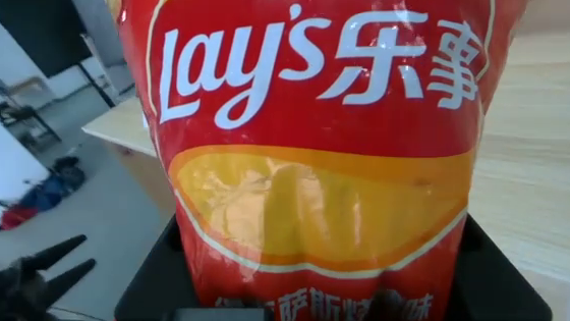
Quick one: depth of the surface at x=566, y=220?
(A) 10 cm
(B) 49 cm
(C) 105 cm
(D) 22 cm
Answer:
D
Between the surface at x=552, y=169 and the surface at x=522, y=198, what's the distance?
(A) 4 cm
(B) 2 cm
Answer:
A
What distance separates the surface at x=526, y=254 from the camera?
(A) 92 cm
(B) 45 cm
(C) 11 cm
(D) 22 cm
Answer:
D
What's the camera depth reading for the surface at x=522, y=198?
(A) 14 cm
(B) 25 cm
(C) 4 cm
(D) 8 cm
Answer:
B
i need the depth for the surface at x=534, y=193
(A) 90 cm
(B) 47 cm
(C) 25 cm
(D) 169 cm
Answer:
C
Estimate the distance that separates the surface at x=526, y=254 and the surface at x=566, y=220. A rough figure will do.
Answer:
4 cm
Find the depth of the surface at x=490, y=155.
(A) 19 cm
(B) 13 cm
(C) 8 cm
(D) 30 cm
Answer:
D
